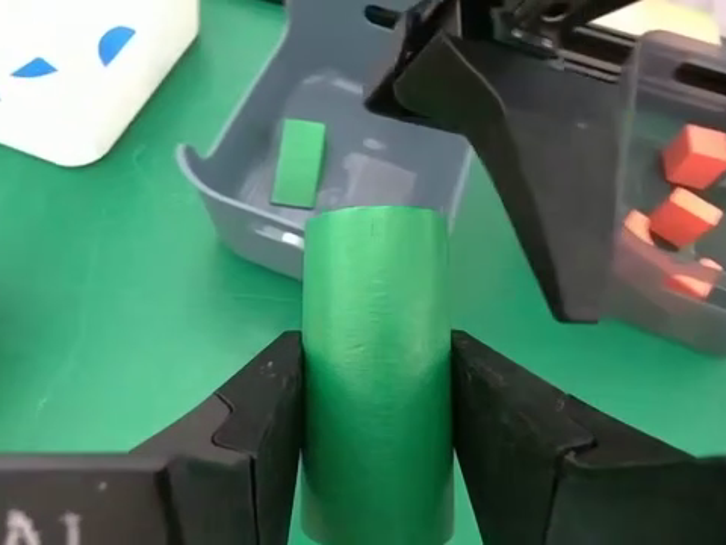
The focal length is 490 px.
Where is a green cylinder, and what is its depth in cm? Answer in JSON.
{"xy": [375, 348], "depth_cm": 8.7}
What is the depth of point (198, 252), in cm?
30.9
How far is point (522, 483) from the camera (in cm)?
6.9
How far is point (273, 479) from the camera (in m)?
0.071
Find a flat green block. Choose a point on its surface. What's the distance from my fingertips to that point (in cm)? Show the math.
Where the fingertips would meet: pixel (371, 362), depth ≈ 11.0 cm
Flat green block: pixel (300, 162), depth ≈ 32.7 cm
Forward = object depth - fingertip depth = 32.7 - 11.0 = 21.7 cm
Right of the fingertips ≈ -2.7 cm
Down from the fingertips ≈ -9.5 cm
Distance = √(forward² + right² + down²) = √(21.7² + (-2.7)² + (-9.5)²) = 23.8 cm
